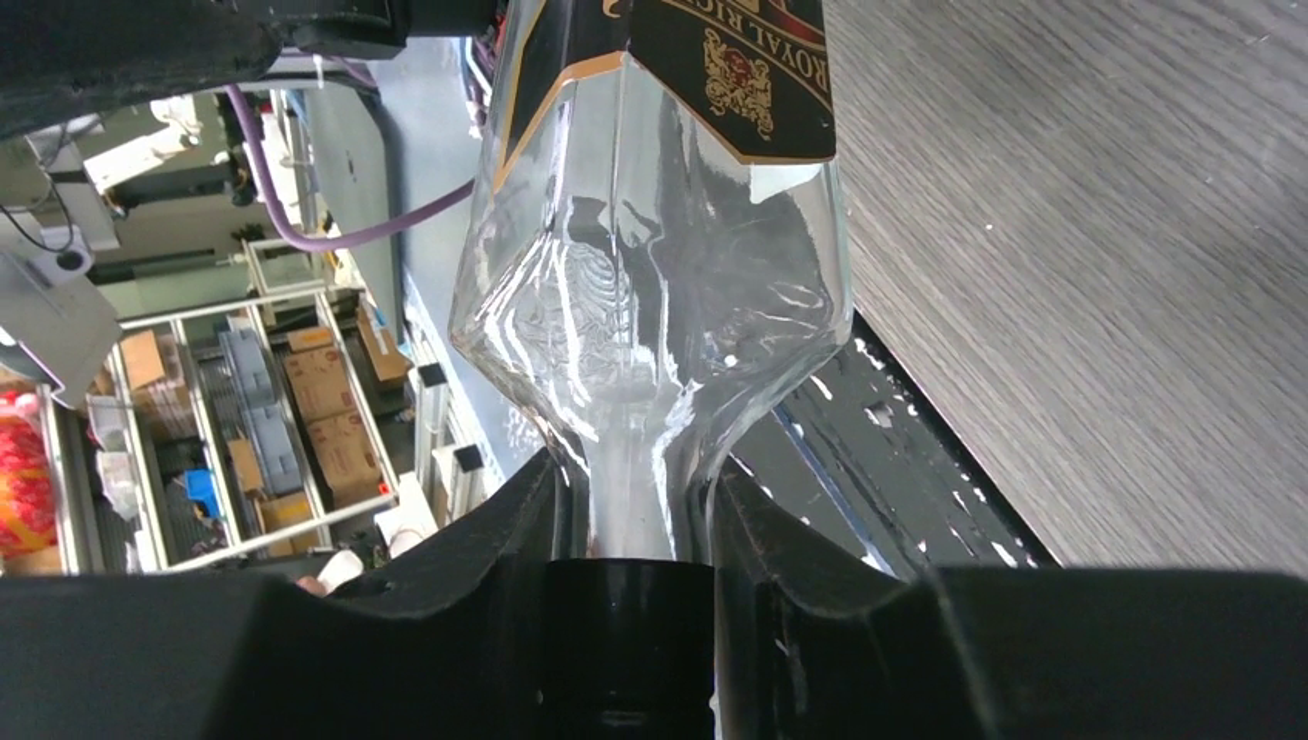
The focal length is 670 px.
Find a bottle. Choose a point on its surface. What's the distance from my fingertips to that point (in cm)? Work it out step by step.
Where the fingertips would meet: at (632, 459), depth: about 14.9 cm
Bottle: at (651, 301), depth: about 10.8 cm
Forward = object depth - fingertip depth = 10.8 - 14.9 = -4.1 cm
Right of the fingertips: about 0.4 cm
Down from the fingertips: about -3.0 cm
Distance = sqrt(forward^2 + right^2 + down^2) = sqrt((-4.1)^2 + 0.4^2 + (-3.0)^2) = 5.1 cm
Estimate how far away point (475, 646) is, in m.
0.067
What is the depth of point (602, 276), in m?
0.107
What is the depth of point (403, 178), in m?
0.723
